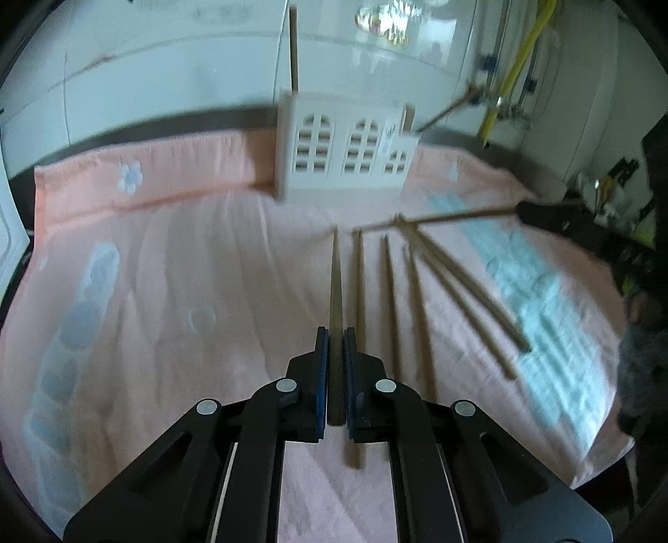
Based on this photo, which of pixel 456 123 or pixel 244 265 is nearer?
pixel 244 265

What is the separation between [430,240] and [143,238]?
0.348 meters

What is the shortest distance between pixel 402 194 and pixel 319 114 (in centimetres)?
20.4

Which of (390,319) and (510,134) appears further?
(510,134)

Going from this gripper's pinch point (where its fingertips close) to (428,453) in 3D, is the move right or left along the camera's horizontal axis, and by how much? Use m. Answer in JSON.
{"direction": "right", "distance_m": 0.022}

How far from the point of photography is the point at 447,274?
27.0 cm

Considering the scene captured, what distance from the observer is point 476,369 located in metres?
0.186

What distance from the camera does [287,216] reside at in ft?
0.978

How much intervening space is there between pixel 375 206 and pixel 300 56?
0.815 ft

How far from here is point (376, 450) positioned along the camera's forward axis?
0.440ft

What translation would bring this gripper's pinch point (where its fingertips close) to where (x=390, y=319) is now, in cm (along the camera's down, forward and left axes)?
(0.7, 8.4, -4.6)

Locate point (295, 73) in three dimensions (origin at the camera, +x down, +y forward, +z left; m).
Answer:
(-0.199, 0.201, 0.041)

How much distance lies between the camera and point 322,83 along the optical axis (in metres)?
0.304

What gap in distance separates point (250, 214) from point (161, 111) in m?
0.208

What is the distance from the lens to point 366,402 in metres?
0.072

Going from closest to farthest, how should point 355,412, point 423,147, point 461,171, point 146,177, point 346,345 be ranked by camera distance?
point 355,412, point 346,345, point 146,177, point 423,147, point 461,171

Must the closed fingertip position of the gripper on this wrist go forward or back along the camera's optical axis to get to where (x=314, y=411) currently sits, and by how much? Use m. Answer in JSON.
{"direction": "back", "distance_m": 0.060}

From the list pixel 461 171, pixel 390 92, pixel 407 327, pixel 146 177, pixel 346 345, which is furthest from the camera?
pixel 461 171

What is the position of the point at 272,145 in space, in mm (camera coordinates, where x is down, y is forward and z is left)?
(-167, 309, 85)

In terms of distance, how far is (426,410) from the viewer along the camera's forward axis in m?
0.065

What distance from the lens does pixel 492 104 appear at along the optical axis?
1.125ft

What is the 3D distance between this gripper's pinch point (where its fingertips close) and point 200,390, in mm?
102

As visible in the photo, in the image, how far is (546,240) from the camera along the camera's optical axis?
38.9 centimetres

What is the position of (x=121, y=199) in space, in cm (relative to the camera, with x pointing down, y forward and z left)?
(-9.8, 25.2, 29.5)

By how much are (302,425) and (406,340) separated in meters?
0.152

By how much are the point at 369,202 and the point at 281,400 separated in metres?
0.322

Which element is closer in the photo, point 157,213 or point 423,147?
point 157,213
